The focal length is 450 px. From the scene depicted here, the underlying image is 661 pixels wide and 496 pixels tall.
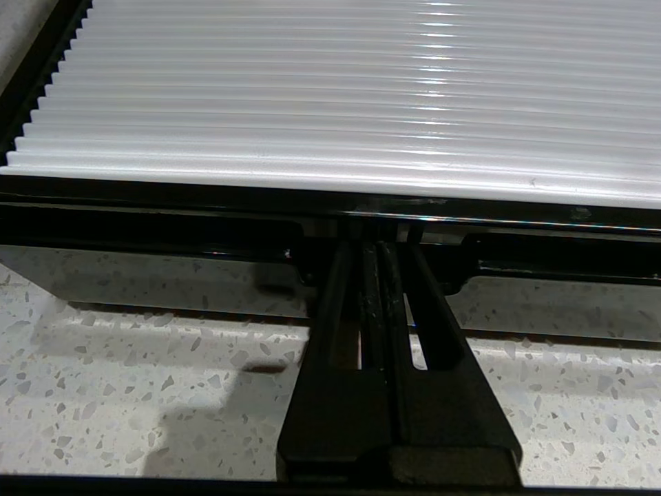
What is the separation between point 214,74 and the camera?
5.01 inches

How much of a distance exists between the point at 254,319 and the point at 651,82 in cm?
14.0

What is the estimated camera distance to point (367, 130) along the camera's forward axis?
115 mm

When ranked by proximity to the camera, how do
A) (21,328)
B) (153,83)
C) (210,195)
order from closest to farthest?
1. (210,195)
2. (153,83)
3. (21,328)

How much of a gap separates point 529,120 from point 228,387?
0.395 feet

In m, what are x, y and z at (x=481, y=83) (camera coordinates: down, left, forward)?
(-0.045, -0.041, 0.122)

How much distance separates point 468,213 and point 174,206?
0.07m

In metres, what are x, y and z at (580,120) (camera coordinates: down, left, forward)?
(-0.033, -0.065, 0.115)

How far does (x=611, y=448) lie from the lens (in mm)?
136

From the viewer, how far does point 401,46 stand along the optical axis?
0.429 ft

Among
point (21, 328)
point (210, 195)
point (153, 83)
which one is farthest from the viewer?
point (21, 328)

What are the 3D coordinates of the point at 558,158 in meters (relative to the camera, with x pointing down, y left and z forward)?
(-0.022, -0.056, 0.109)

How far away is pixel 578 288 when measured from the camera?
110 millimetres

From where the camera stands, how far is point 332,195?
0.346 ft

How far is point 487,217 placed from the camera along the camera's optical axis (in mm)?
102

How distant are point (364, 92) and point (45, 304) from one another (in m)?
0.14

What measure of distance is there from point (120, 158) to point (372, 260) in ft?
0.22

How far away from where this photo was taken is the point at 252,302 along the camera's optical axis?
136 millimetres

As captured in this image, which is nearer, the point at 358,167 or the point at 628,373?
the point at 358,167

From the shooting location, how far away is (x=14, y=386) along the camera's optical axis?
0.15 m

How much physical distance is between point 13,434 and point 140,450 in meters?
0.04

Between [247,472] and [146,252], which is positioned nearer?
[146,252]
